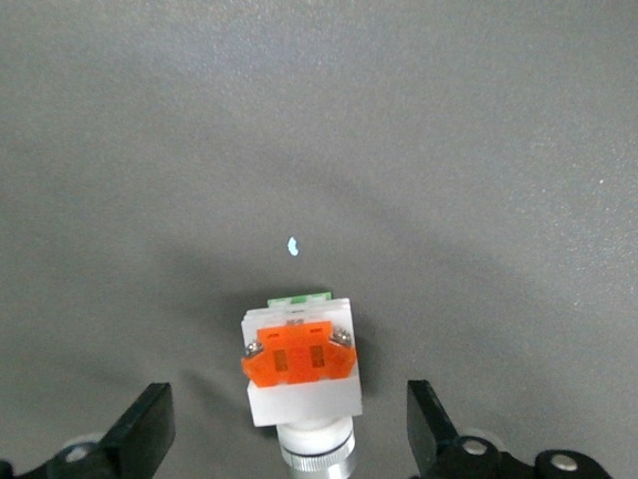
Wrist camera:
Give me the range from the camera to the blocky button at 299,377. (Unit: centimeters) 13.5 cm
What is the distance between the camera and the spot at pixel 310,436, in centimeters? 14.1 cm
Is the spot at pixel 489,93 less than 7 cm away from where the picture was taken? No
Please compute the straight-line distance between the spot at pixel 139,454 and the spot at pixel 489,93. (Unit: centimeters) 15.8 cm
